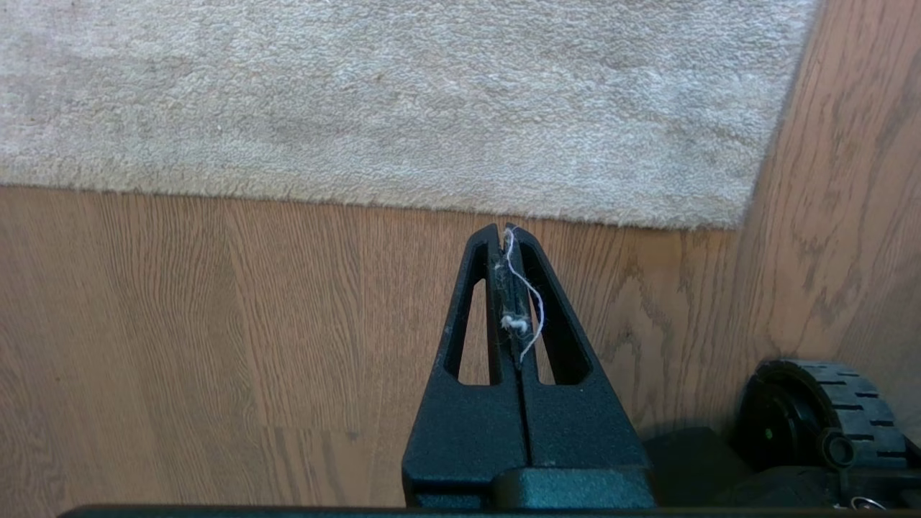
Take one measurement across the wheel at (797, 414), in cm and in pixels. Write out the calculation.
True size ≈ 13.8 cm
Opposite edges: (738, 416), (892, 413)
Apparent size = √((892 − 738)² + (416 − 413)²) = 154 px
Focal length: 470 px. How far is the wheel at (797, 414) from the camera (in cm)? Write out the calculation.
Distance = focal length × true size / apparent size = 470 × 13.8 / 154 = 42.1 cm
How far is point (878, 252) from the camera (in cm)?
44.5
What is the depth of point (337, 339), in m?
0.498
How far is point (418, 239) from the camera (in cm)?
45.0
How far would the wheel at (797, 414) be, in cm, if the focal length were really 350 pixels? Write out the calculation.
Distance = focal length × true size / apparent size = 350 × 13.8 / 154 = 31.4 cm
